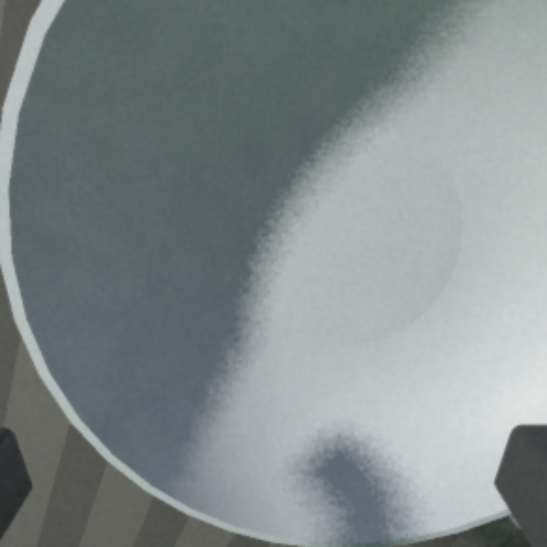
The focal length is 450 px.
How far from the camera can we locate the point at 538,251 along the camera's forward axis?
0.156m

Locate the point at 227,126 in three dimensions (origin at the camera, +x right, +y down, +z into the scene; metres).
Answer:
(-0.014, -0.042, 0.144)

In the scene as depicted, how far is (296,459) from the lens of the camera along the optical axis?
0.165m

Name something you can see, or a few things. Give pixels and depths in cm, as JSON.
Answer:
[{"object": "bowl", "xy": [392, 162], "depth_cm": 15.2}]

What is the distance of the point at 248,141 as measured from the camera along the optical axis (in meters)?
0.148

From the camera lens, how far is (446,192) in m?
0.156

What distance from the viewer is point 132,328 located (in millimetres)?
147

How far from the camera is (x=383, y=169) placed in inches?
6.02

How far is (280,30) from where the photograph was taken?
0.131 meters

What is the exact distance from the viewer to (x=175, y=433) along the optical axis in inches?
5.91

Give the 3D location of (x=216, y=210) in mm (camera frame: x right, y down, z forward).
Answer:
(-19, -20, 154)
